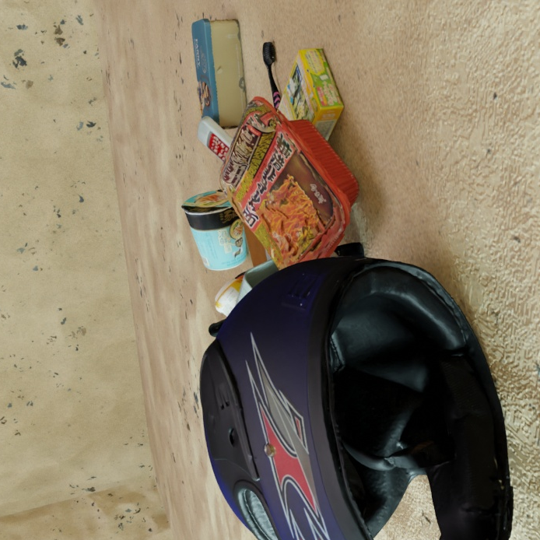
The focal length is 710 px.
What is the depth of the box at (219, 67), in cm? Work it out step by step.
Edge pixels: (214, 19), (225, 128)
Real span ≈ 17.5 cm
Span in pixels = √((225 - 214)² + (128 - 19)²) = 110 px
Distance from the camera = focal length × real span / span in pixels = 710 × 17.5 / 110 = 113.0 cm
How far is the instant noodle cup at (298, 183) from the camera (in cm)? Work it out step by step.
Edge pixels: (243, 117), (338, 245)
Real span ≈ 18.6 cm
Span in pixels = √((338 - 243)² + (245 - 117)²) = 159 px
Distance from the camera = focal length × real span / span in pixels = 710 × 18.6 / 159 = 83.1 cm
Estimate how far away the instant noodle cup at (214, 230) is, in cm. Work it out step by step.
Edge pixels: (203, 193), (232, 268)
Real span ≈ 14.3 cm
Span in pixels = √((232 - 203)² + (268 - 193)²) = 80 px
Distance from the camera = focal length × real span / span in pixels = 710 × 14.3 / 80 = 126.9 cm
